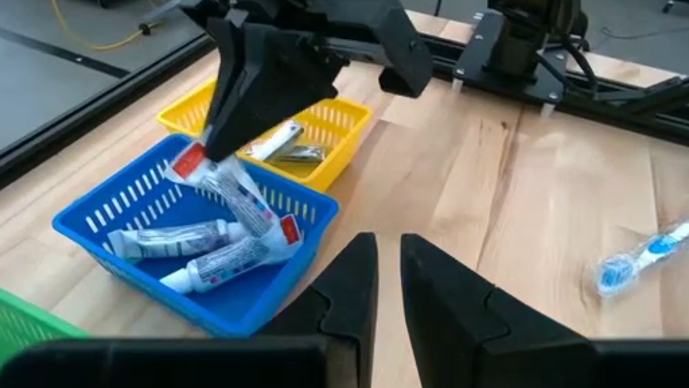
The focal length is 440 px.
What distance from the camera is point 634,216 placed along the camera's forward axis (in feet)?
1.273

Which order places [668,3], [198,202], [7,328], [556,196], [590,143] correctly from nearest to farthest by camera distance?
[7,328]
[198,202]
[556,196]
[590,143]
[668,3]

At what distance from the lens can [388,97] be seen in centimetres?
50.5

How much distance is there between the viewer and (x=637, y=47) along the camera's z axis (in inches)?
103.88

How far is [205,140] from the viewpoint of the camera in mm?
242

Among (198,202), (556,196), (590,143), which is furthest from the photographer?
(590,143)

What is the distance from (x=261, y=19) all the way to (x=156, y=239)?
169 millimetres

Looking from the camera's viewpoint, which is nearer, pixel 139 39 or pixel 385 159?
pixel 385 159

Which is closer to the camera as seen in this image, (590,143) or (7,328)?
(7,328)

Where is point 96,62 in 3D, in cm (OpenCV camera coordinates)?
(-122.6, -64.8, 213.3)

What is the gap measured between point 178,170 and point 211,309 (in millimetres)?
110

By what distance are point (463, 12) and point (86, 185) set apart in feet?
8.770

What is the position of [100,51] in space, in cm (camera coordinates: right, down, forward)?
(-125.0, -72.7, 220.8)

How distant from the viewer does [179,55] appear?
0.516m

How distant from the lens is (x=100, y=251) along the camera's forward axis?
0.872 feet

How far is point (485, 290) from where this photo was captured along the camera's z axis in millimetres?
73

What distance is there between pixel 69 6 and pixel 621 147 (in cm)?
305.4

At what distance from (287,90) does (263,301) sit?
119 mm

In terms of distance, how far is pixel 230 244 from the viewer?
0.324 meters

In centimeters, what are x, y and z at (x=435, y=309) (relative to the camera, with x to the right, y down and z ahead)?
(1.6, 2.0, 7.6)

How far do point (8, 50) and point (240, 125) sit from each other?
261.8 centimetres

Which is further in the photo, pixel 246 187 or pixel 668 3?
pixel 668 3

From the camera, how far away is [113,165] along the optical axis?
40.2cm
